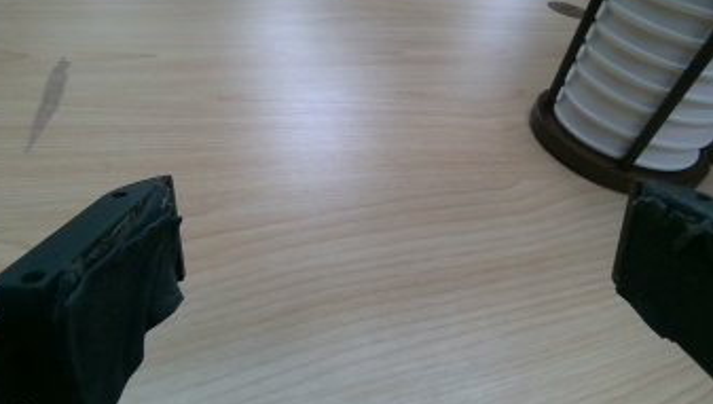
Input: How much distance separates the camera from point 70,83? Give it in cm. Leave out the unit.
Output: 25.3
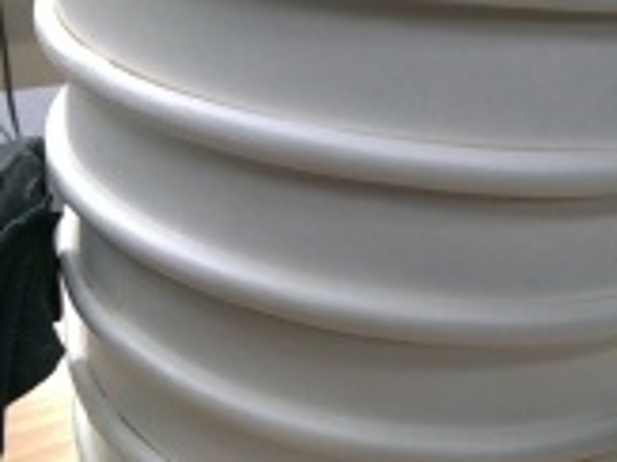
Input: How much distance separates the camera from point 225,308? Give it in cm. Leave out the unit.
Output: 6.6
